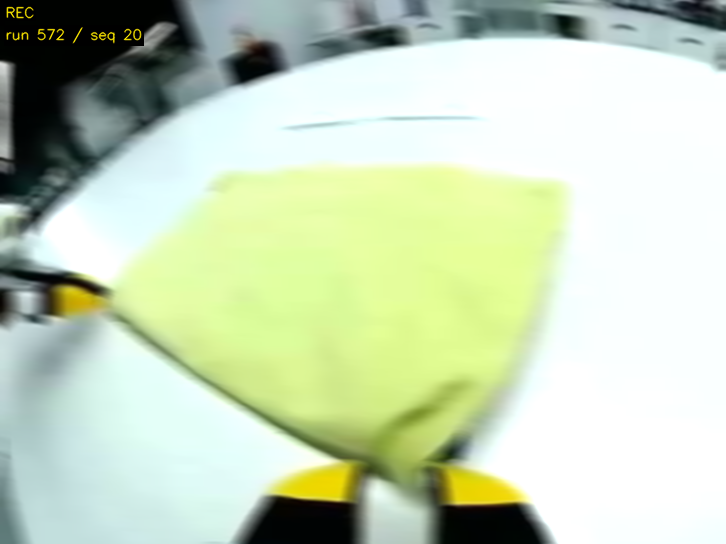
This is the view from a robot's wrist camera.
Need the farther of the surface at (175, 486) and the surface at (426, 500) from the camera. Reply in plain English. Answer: Of the surface at (175, 486) and the surface at (426, 500), the more remote from the camera is the surface at (175, 486).
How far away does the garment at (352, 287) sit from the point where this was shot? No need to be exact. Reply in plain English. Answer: Relative to the camera, the garment at (352, 287) sits at a depth of 203mm.
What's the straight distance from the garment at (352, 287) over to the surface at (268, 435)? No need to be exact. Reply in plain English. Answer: The distance of the garment at (352, 287) from the surface at (268, 435) is about 91mm.
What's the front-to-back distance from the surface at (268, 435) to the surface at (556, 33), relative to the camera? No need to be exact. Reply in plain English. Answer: The extra depth of the surface at (556, 33) over the surface at (268, 435) is 1447mm.
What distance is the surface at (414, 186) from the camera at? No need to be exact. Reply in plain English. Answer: The distance from the camera to the surface at (414, 186) is 264mm.
